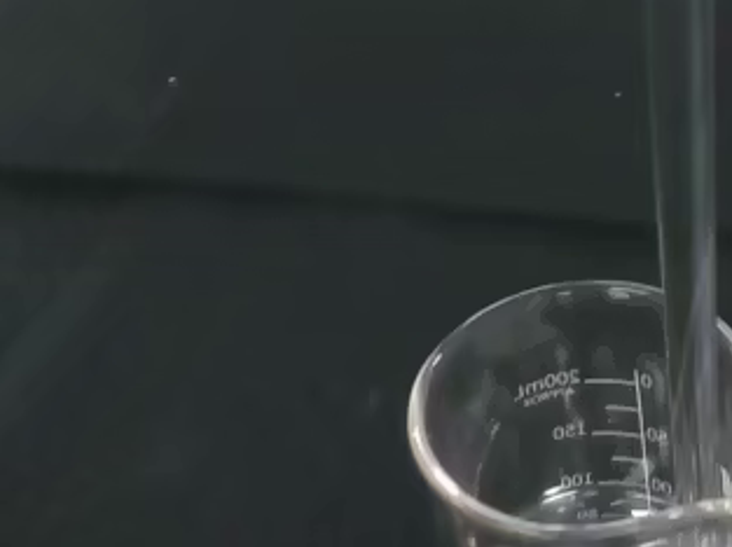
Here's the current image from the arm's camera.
**Question:** How much extra depth does the point at [295, 89] have over the point at [251, 300], in cm? Tell me briefly.
**Answer:** The point at [295, 89] is 8.7 cm farther back.

**Question:** How much extra depth does the point at [508, 188] have over the point at [127, 513], in cm? Tell me briefly.
**Answer:** The point at [508, 188] is 7.7 cm farther back.

**Question:** Judge whether the point at [648, 227] lies more than 90 cm away from the camera. Write 1 for yes and 0 for no.
**Answer:** 0

**Question:** Work out how far the point at [64, 298] is from the camera's viewpoint. (Unit: cm) Tell me briefly.
**Answer:** Close to 47.6 cm.

